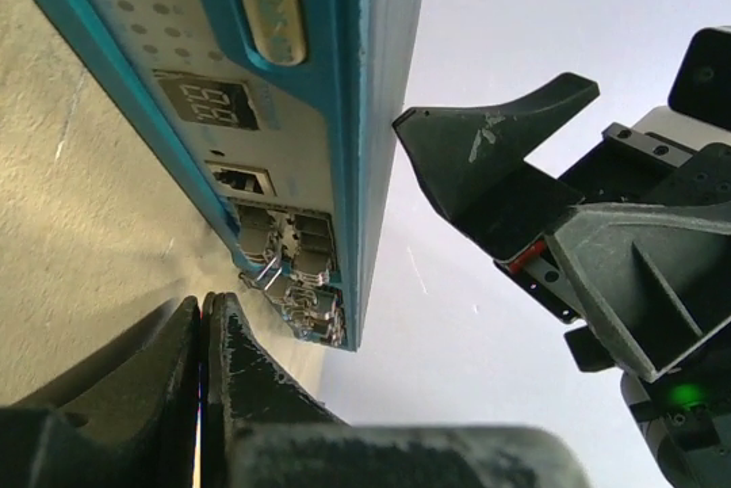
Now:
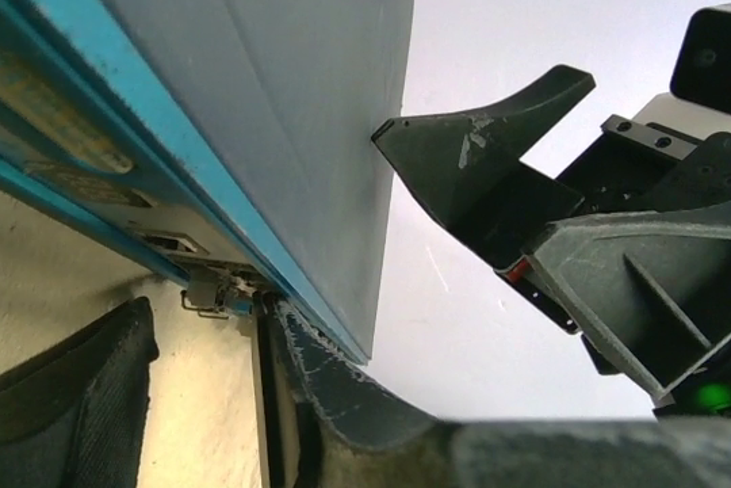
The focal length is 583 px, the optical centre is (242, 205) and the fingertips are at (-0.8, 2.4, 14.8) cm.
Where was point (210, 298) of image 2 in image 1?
[261, 247]
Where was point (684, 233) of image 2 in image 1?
[687, 226]
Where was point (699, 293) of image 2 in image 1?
[693, 285]
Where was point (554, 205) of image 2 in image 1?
[555, 203]
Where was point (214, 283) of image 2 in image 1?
[265, 233]
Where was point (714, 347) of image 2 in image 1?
[704, 336]
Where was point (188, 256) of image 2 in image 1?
[251, 199]
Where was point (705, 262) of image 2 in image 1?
[701, 256]
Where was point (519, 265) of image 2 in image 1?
[523, 254]
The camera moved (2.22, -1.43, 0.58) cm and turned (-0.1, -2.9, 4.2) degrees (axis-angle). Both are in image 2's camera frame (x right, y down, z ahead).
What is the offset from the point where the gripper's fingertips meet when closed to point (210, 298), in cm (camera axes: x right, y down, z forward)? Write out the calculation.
In image 1: (261, 247)
Lens distortion: small
Corrected for the turn = (261, 247) rotated by (0.1, 2.9, -4.2) degrees = (294, 244)
Disparity in x = 294 - 210 = 84 px
Pixels from centre = 294 - 242 = 52 px
Depth = (focal length × move right - pixels from centre × move ahead) / disparity = (583 × 2.22 - 52 × 0.58) / 84 = (1294.26 - 30.16) / 84 = 1264.1 / 84 = 15.0 cm
Right of the camera = (x - centre x) × depth / focal length = (210 - 242) × 15.0 / 583 = -0.8 cm
Down from the camera = (y - centre y) × depth / focal length = (298 - 205) × 15.0 / 583 = 2.4 cm
Offset = (right, down, depth) - fingertips = (-0.8, 2.4, 15.0) - (-0.8, 2.4, 14.8) = (0.0, 0.0, 0.2) cm
Between the fingers? yes
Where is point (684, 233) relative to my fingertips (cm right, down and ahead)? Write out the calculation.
In image 1: (687, 226)
Lens distortion: small
Corrected for the turn = (687, 226) rotated by (0.1, 2.9, -4.2) degrees = (736, 191)
Disparity in x = 736 - 684 = 52 px
Pixels from centre = 736 - 242 = 494 px
Depth = (focal length × move right - pixels from centre × move ahead) / disparity = (583 × 2.22 - 494 × 0.58) / 52 = (1294.26 - 286.52) / 52 = 1007.74 / 52 = 19.4 cm
Right of the camera ≈ 15.0 cm
Down from the camera ≈ 0.9 cm
Offset = (right, down, depth) - fingertips = (15.0, 0.9, 19.4) - (-0.8, 2.4, 14.8) = (15.8, -1.5, 4.6) cm
Between the fingers? no
